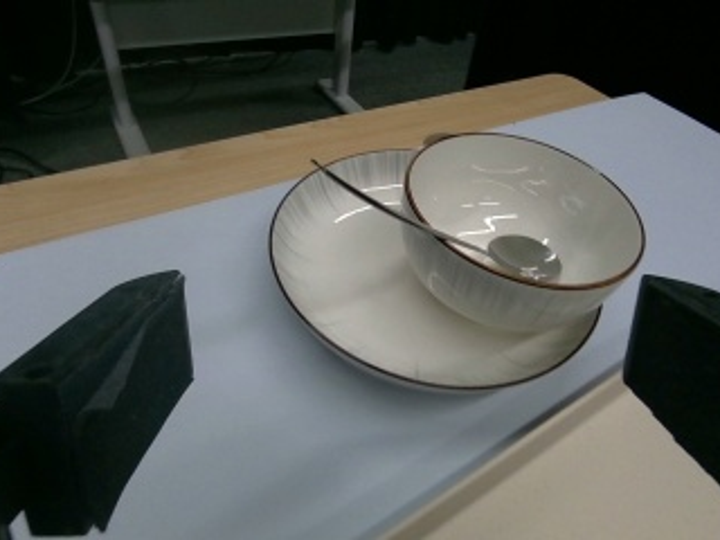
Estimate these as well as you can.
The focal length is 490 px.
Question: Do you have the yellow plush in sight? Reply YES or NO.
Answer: NO

Question: Find a plate. Give the pixel, then the depth in millimetres. (Use N/A if it's out of view.)
Answer: (x=354, y=304), 265 mm

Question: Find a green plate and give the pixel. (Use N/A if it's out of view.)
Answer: N/A

